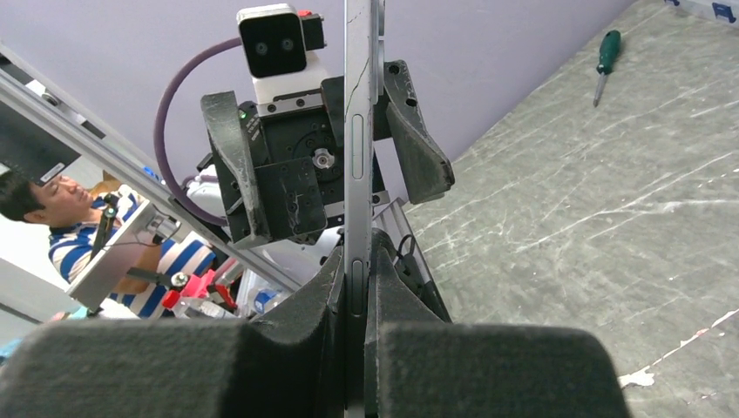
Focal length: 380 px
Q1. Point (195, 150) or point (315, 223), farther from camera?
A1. point (195, 150)

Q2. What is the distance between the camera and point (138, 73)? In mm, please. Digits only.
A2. 662

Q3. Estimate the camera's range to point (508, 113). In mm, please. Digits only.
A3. 718

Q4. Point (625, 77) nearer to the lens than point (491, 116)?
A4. yes

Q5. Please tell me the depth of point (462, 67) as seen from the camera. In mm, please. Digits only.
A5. 695

